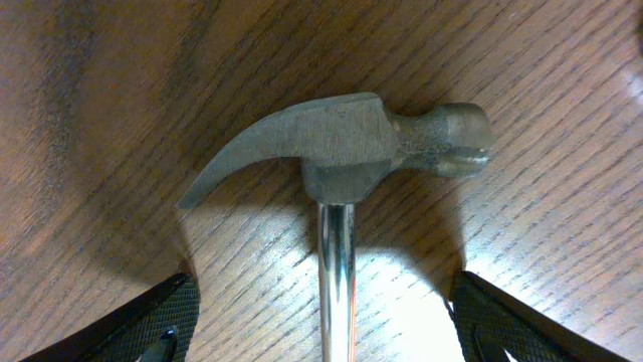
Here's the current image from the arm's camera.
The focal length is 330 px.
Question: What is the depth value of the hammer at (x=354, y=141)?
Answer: 7.1 cm

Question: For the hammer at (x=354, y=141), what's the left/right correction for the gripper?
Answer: right: 0.8 cm

